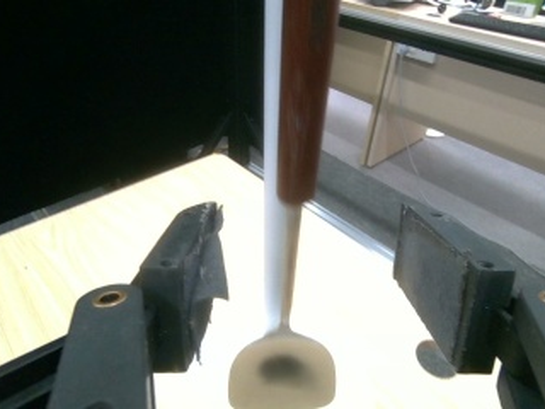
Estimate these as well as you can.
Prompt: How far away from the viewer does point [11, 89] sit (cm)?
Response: roughly 96.1 cm

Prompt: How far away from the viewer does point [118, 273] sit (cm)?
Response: roughly 51.2 cm

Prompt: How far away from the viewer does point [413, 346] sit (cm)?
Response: roughly 44.2 cm

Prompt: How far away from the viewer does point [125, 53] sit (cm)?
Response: roughly 110.0 cm

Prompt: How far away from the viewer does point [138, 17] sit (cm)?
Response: roughly 106.8 cm

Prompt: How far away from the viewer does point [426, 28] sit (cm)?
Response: roughly 107.0 cm

